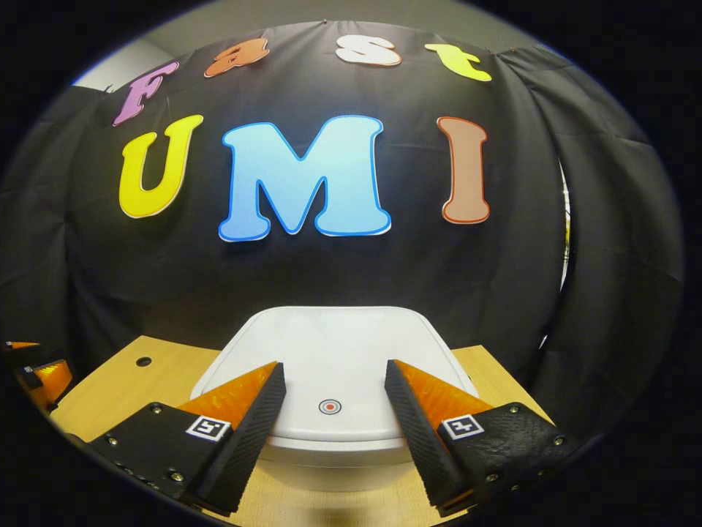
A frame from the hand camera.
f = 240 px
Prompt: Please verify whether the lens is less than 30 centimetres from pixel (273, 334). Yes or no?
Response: Yes.

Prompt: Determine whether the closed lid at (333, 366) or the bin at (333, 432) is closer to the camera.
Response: The bin.

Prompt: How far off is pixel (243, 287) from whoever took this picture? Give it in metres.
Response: 0.479 metres.

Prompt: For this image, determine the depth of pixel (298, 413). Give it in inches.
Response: 4.5 inches.

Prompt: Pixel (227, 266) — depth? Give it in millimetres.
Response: 464 millimetres.

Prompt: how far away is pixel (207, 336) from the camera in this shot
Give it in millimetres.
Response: 518 millimetres.

